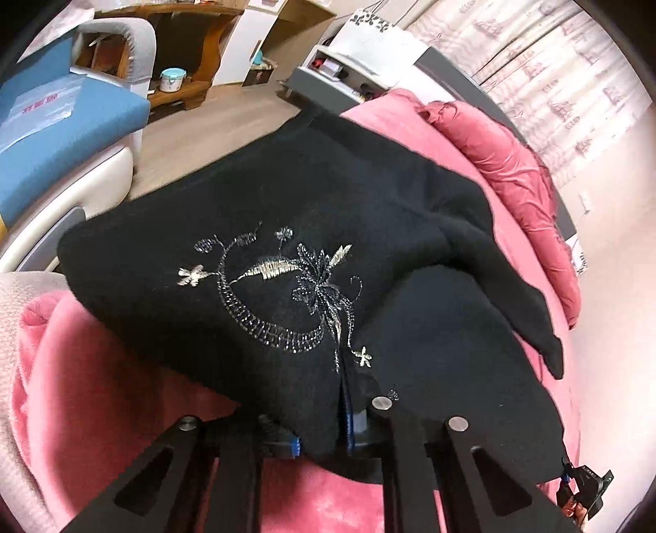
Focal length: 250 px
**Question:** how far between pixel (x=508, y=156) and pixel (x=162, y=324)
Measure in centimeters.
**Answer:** About 129.6cm, straight-line.

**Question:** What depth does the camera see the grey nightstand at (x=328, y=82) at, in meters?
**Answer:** About 1.152m from the camera.

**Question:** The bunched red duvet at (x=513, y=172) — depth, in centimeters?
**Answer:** I'd estimate 81.4cm.

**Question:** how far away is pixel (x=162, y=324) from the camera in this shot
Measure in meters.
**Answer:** It's roughly 0.087m from the lens.

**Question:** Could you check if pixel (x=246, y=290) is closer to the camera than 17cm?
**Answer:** yep

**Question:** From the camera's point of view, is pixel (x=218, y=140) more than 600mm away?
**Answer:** yep

